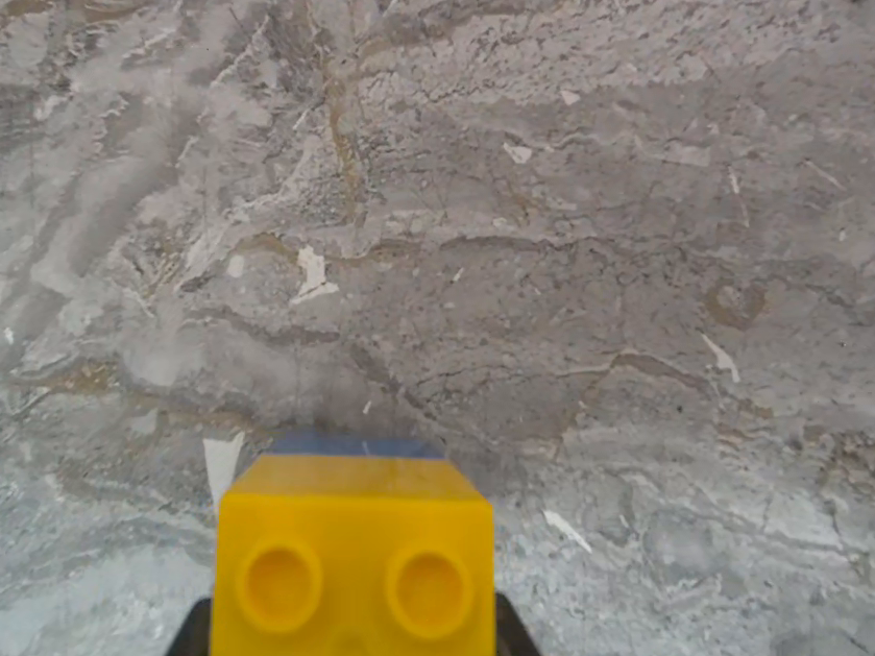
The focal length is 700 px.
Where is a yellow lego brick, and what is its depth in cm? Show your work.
Pixel: (356, 636)
Endpoints: (211, 636), (494, 646)
Apparent size = sqrt((494 - 211)**2 + (646 - 636)**2) = 283 px
Physical size ~ 3.1 cm
Depth = focal length * physical size / apparent size = 700 * 3.1 / 283 = 7.7 cm
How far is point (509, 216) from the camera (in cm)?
18.0
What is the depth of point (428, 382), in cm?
17.5
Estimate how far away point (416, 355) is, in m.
0.176
